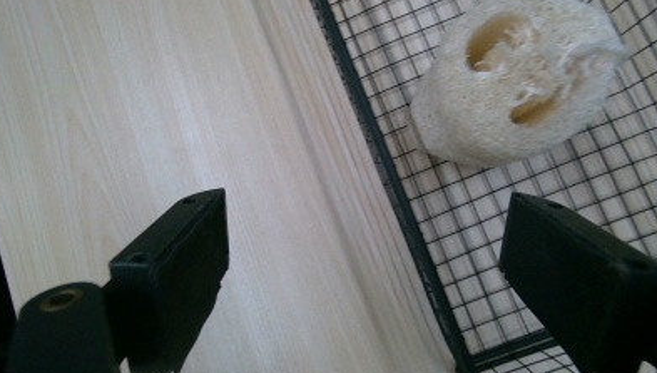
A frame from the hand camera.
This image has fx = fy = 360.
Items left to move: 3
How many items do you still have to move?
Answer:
3 items.
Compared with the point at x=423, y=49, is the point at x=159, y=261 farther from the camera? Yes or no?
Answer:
No.
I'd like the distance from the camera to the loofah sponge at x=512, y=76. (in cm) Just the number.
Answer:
13.4
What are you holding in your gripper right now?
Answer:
Nothing.
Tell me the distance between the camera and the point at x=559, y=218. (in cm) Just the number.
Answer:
7.8
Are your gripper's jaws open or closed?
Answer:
My gripper's jaws are open, with a wide gap between them.
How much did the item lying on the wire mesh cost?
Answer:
I can't tell from the photo.
